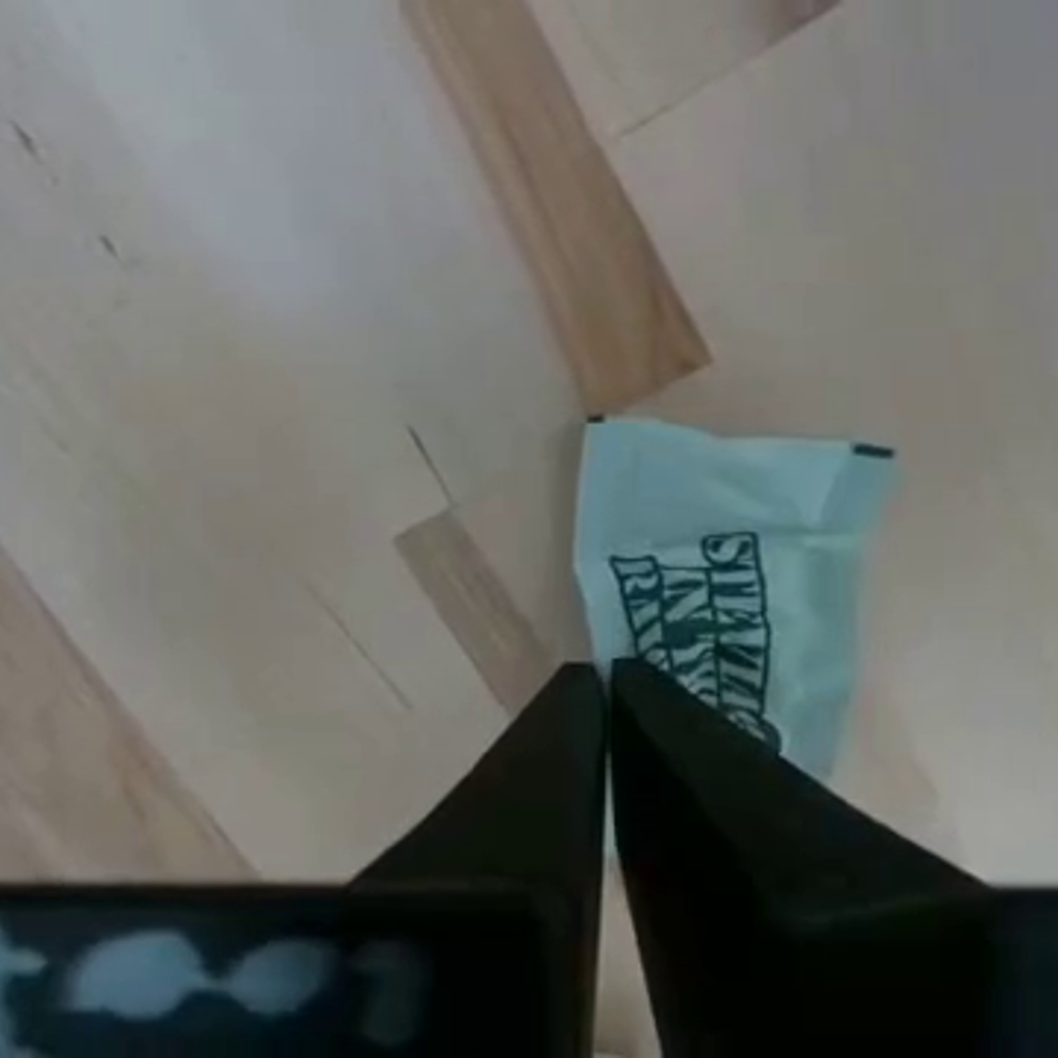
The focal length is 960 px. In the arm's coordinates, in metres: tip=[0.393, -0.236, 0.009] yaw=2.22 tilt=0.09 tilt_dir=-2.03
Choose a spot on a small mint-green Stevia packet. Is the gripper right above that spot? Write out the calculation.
Small mint-green Stevia packet: at (733, 601)
Going straight down, the gripper lands at: (613, 684)
Gap right in the picture ~ 0.013 m
Gap up in the picture ~ 0.013 m
Picture right, in the arm's axes = (cos(yaw), sin(yaw)) = (cos(2.22), sin(2.22)) = (-0.605, 0.797)
Picture up, in the arm's axes = (-sin(yaw), cos(yaw)) = (-0.797, -0.605)
Move = gap right * picture right + gap up * picture up = 0.013 * (-0.605, 0.797) + 0.013 * (-0.797, -0.605) = (-0.018, 0.002) m
New position = tip + move = (0.393, -0.236) + (-0.018, 0.002) = (0.375, -0.234) m
Length of the move = sqrt((-0.018)**2 + 0.002**2) = 0.018 m
Lined up (within 0.02 m)? 0.018 < 0.02, so yes
